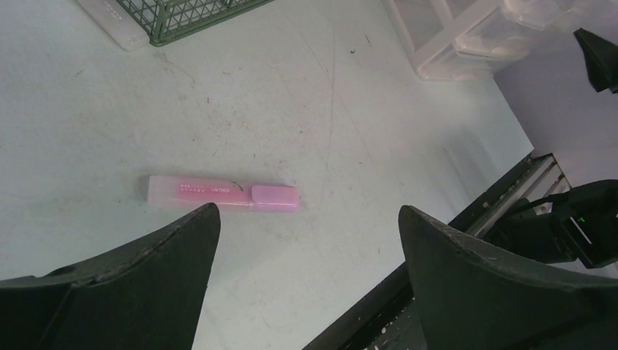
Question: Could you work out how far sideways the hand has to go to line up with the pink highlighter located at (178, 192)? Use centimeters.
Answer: left 9.3 centimeters

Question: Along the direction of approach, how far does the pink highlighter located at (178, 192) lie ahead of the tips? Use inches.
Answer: 2.1 inches

